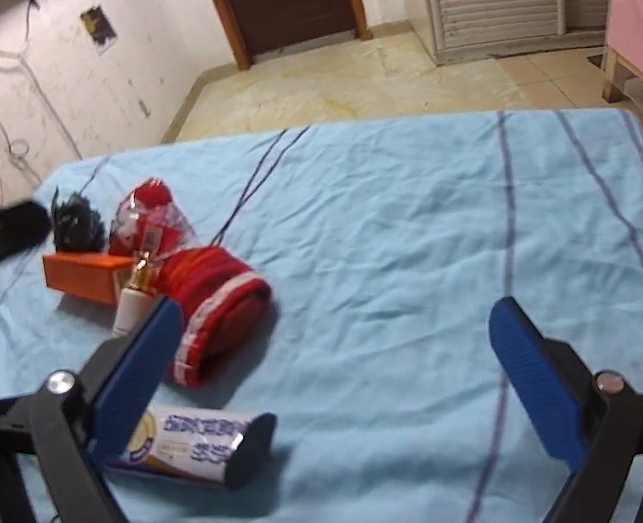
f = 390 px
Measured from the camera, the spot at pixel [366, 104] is 1.66 meters away.
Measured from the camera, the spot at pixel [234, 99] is 2.07 meters away.
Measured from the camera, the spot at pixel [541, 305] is 0.15 meters away.
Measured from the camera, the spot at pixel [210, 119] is 2.00 meters away.
